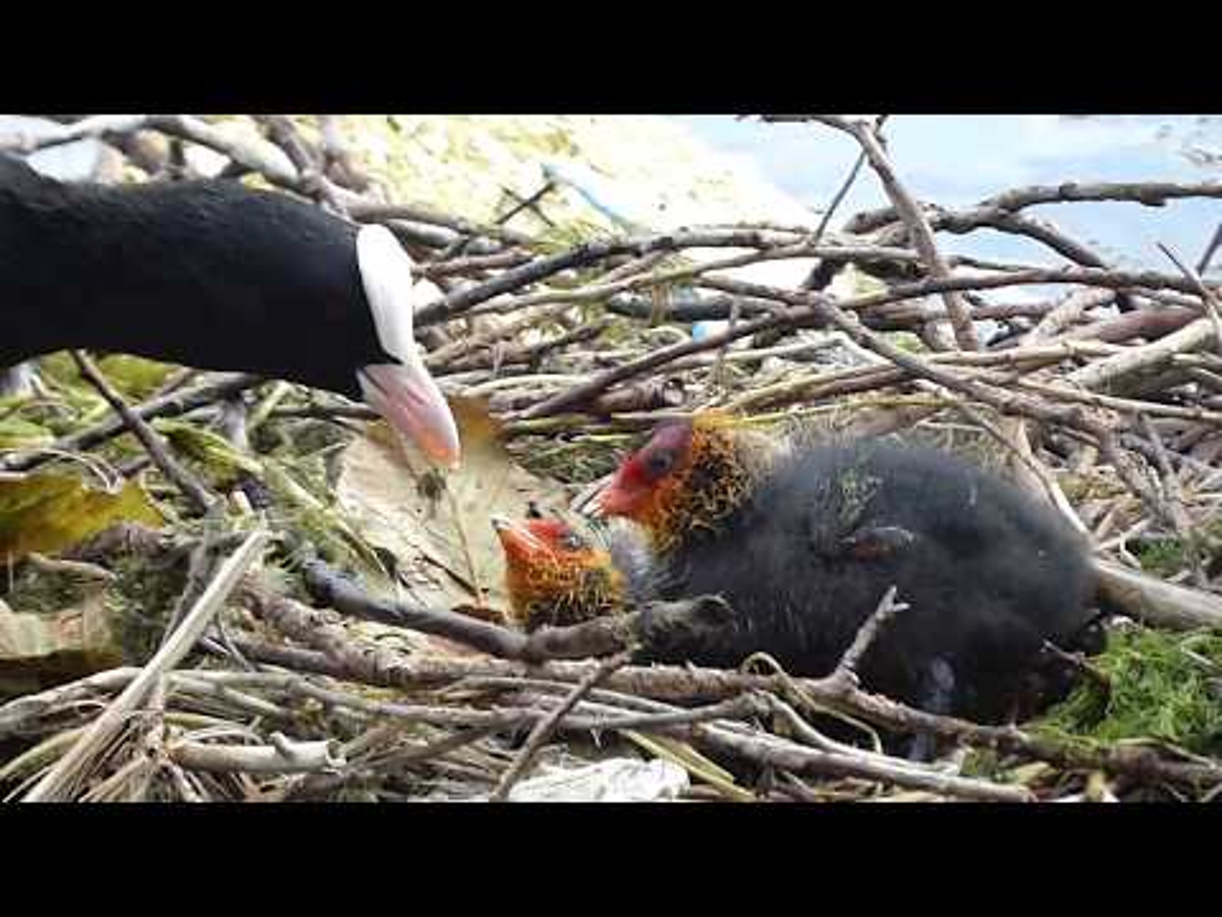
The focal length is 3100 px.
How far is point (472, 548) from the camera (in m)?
0.685
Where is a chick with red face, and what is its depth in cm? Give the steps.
Position in the image: (854, 554)
Opposite edges: (609, 487), (1093, 635)
Span in the image = sqrt((1093 - 609)**2 + (635 - 487)**2) = 506 px
Real span ~ 10.3 cm
Depth = focal length * real span / span in the image = 3100 * 10.3 / 506 = 63.1 cm
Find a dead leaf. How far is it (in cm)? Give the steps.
Position in the image: (441, 508)
Opposite edges: (342, 467), (566, 513)
Span in the image = sqrt((566 - 342)**2 + (513 - 467)**2) = 229 px
Real span ~ 5.1 cm
Depth = focal length * real span / span in the image = 3100 * 5.1 / 229 = 69.0 cm
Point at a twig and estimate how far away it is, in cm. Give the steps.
Position in the image: (148, 676)
Opposite edges: (42, 801), (266, 533)
Span in the image = sqrt((266 - 42)**2 + (801 - 533)**2) = 349 px
Real span ~ 6.2 cm
Depth = focal length * real span / span in the image = 3100 * 6.2 / 349 = 55.1 cm
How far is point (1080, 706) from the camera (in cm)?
61.1
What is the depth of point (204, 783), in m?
0.564
